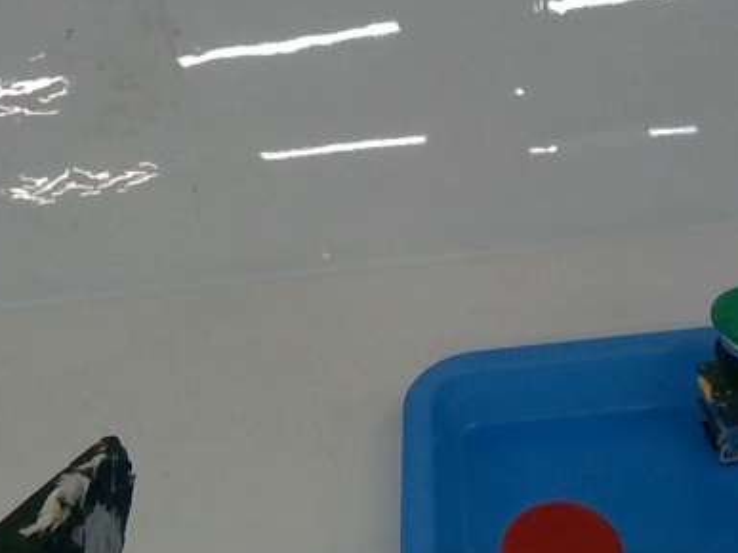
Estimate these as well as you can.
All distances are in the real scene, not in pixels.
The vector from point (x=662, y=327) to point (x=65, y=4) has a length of 45 cm.
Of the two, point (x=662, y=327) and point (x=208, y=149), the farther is point (x=208, y=149).
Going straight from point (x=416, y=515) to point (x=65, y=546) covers 24 cm.
